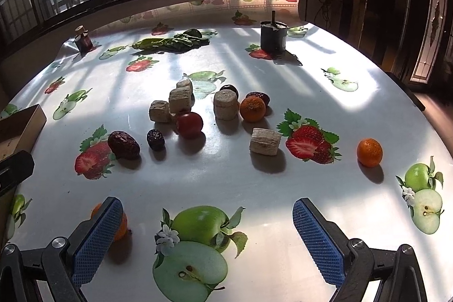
Question: Would the red tomato at (189, 123) go between two walls 13 millimetres apart? Reply YES or NO.
Answer: NO

Question: how far the red tomato at (189, 123) from the orange at (370, 150)
Answer: 205 millimetres

